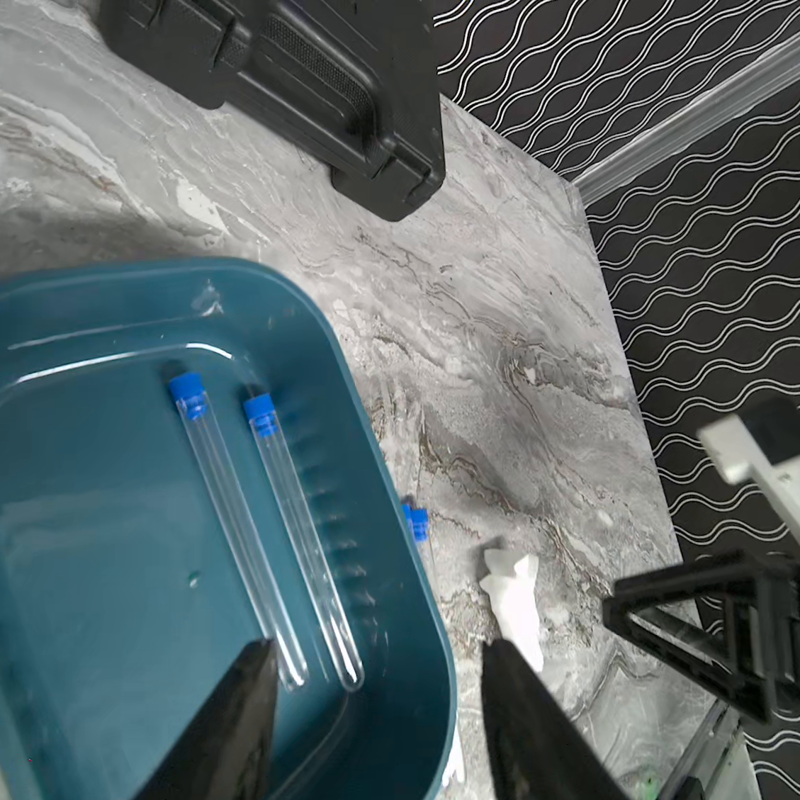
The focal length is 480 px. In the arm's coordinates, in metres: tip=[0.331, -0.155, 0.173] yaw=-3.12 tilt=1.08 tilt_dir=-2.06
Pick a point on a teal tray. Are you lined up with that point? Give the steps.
Teal tray: pixel (90, 586)
Where the gripper would land if lowered straight down: (134, 647)
Offset right in the image ~ -0.022 m
Offset up in the image ~ 0.021 m
Image right, in the arm's axes = (cos(yaw), sin(yaw)) = (cos(-3.12), sin(-3.12)) = (-1.000, -0.022)
Image up, in the arm's axes = (-sin(yaw), cos(yaw)) = (0.022, -1.000)
Move = offset right * image right + offset up * image up = -0.022 * (-1.000, -0.022) + 0.021 * (0.022, -1.000) = (0.022, -0.021) m
New position = tip + move = (0.331, -0.155) + (0.022, -0.021) = (0.353, -0.176) m
Distance to move = sqrt(0.022**2 + (-0.021)**2) = 0.030 m
Lined up (within 0.02 m)? 0.030 >= 0.02, so no
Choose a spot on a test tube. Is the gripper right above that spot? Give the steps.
Test tube: pixel (189, 391)
Where the gripper would land if lowered straight down: (134, 647)
Offset right in the image ~ 0.001 m
Offset up in the image ~ 0.109 m
Image right, in the arm's axes = (cos(yaw), sin(yaw)) = (cos(-3.12), sin(-3.12)) = (-1.000, -0.022)
Image up, in the arm's axes = (-sin(yaw), cos(yaw)) = (0.022, -1.000)
Move = offset right * image right + offset up * image up = 0.001 * (-1.000, -0.022) + 0.109 * (0.022, -1.000) = (0.001, -0.109) m
New position = tip + move = (0.331, -0.155) + (0.001, -0.109) = (0.332, -0.264) m
Distance to move = sqrt(0.001**2 + (-0.109)**2) = 0.109 m
Lined up (within 0.02 m)? 0.109 >= 0.02, so no
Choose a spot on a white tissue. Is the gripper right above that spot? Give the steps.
White tissue: pixel (510, 582)
Where the gripper would land if lowered straight down: (134, 647)
Offset right in the image ~ 0.253 m
Offset up in the image ~ 0.034 m
Image right, in the arm's axes = (cos(yaw), sin(yaw)) = (cos(-3.12), sin(-3.12)) = (-1.000, -0.022)
Image up, in the arm's axes = (-sin(yaw), cos(yaw)) = (0.022, -1.000)
Move = offset right * image right + offset up * image up = 0.253 * (-1.000, -0.022) + 0.034 * (0.022, -1.000) = (-0.252, -0.040) m
New position = tip + move = (0.331, -0.155) + (-0.252, -0.040) = (0.079, -0.195) m
Distance to move = sqrt((-0.252)**2 + (-0.040)**2) = 0.255 m
Lined up (within 0.02 m)? 0.255 >= 0.02, so no
